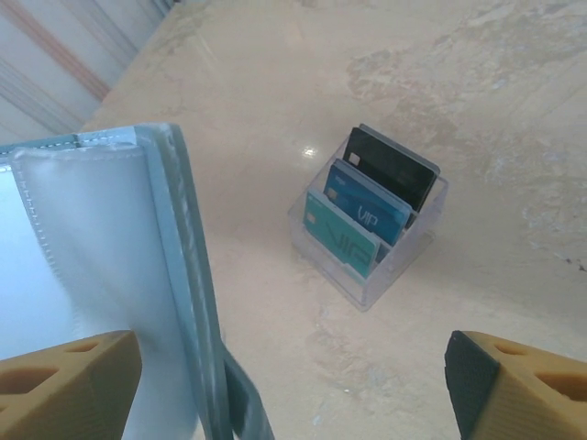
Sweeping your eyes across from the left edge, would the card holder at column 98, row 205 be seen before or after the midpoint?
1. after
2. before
2
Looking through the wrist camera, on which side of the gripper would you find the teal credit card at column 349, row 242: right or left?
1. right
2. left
1
